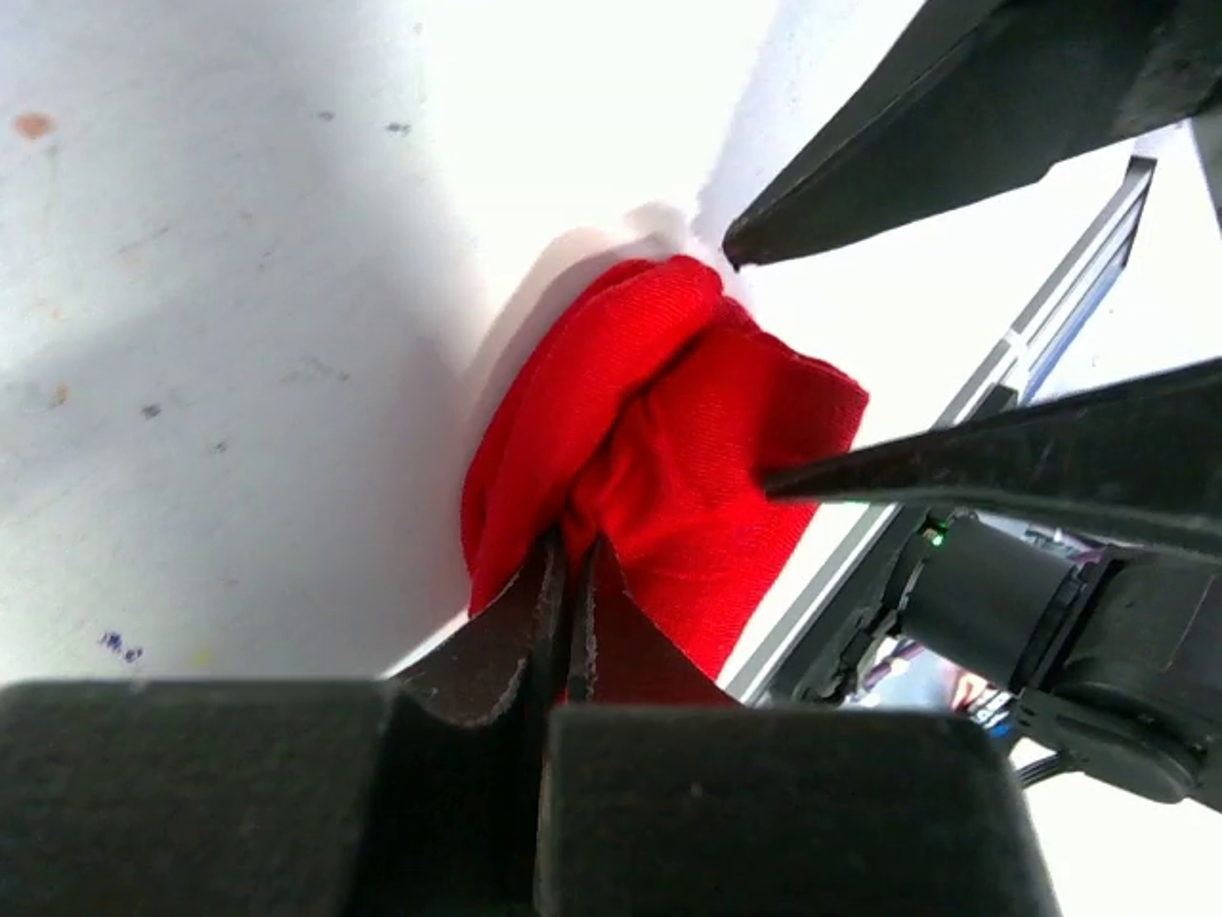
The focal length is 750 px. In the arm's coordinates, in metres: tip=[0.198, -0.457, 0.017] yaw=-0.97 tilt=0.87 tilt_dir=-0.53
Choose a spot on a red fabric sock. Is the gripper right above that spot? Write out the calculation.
Red fabric sock: at (634, 428)
Spot straight below the gripper: (547, 533)
Offset right in the image ≈ 0.008 m
Offset up in the image ≈ 0.027 m
Image right, in the arm's axes = (cos(yaw), sin(yaw)) = (cos(-0.97), sin(-0.97)) = (0.565, -0.825)
Image up, in the arm's axes = (-sin(yaw), cos(yaw)) = (0.825, 0.565)
Move = offset right · image right + offset up · image up = 0.008 · (0.565, -0.825) + 0.027 · (0.825, 0.565) = (0.027, 0.009) m
Target = tip + move = (0.198, -0.457) + (0.027, 0.009) = (0.225, -0.448) m
Distance to move = √(0.027² + 0.009²) = 0.028 m
Lined up (within 0.02 m)? 0.028 ≥ 0.02, so no
